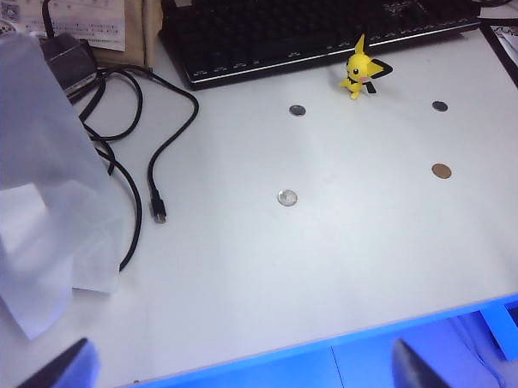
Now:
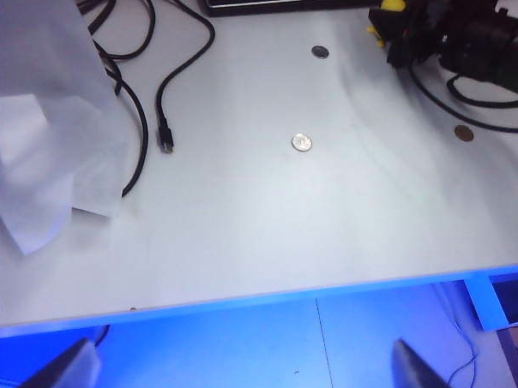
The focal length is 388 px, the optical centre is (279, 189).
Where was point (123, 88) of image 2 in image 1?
[116, 167]
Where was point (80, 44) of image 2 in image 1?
[72, 133]
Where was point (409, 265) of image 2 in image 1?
[404, 307]
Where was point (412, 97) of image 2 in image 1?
[388, 142]
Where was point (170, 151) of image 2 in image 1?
[163, 221]
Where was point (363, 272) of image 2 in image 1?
[359, 319]
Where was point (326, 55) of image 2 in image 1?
[303, 112]
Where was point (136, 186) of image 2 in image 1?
[133, 259]
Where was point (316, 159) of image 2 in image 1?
[303, 212]
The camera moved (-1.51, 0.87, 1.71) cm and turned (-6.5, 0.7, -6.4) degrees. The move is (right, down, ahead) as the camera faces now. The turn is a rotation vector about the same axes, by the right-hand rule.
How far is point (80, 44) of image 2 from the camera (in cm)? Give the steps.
In image 1: (72, 133)
Lens distortion: small
Corrected for the turn = (72, 133) rotated by (6.5, -0.7, 6.4) degrees = (71, 63)
Parallax in y = 63 - 44 = 19 px
Pixels from centre = 63 - 189 = -126 px
Depth = (focal length * move down - pixels from centre * move ahead) / parallax = (388 * 0.87 - (-126) * 1.71) / 19 = (337.56 - (-215.46)) / 19 = 553.02 / 19 = 29.1 cm
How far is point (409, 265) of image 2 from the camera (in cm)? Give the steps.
In image 1: (404, 307)
Lens distortion: small
Corrected for the turn = (404, 307) rotated by (6.5, -0.7, 6.4) degrees = (384, 272)
Parallax in x = 384 - 409 = -25 px
Pixels from centre = 384 - 279 = 105 px
Depth = (focal length * move right - pixels from centre * move ahead) / parallax = (388 * (-1.51) - 105 * 1.71) / (-25) = (-585.88 - 179.55) / (-25) = -765.43 / (-25) = 30.6 cm
